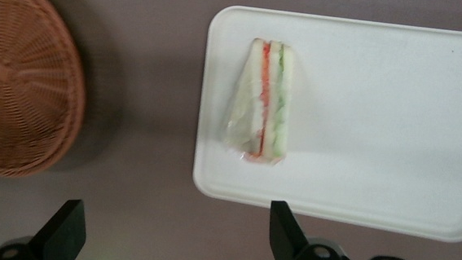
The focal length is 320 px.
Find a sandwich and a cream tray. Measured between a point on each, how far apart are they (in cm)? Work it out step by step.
Sandwich: pixel (261, 103), depth ≈ 35.9 cm
Cream tray: pixel (380, 115), depth ≈ 38.9 cm
Gap in the image plane ≈ 15.4 cm
Depth gap = 38.9 − 35.9 = 3.0 cm
Total distance = √(gap in the image plane² + depth gap²) = √(15.4² + 3.0²) = 15.7 cm
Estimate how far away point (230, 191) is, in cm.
45.7
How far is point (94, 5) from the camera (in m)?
0.415
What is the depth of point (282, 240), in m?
0.123
